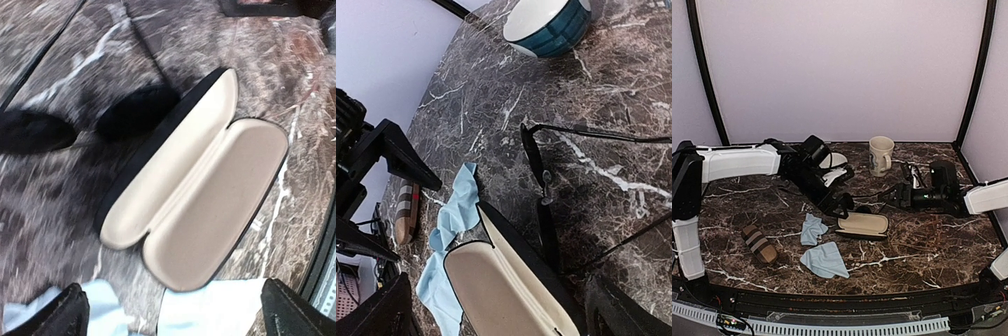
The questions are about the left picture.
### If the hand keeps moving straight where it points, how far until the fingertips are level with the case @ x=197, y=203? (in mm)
100 mm

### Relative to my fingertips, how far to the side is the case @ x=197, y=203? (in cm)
right 1.9 cm

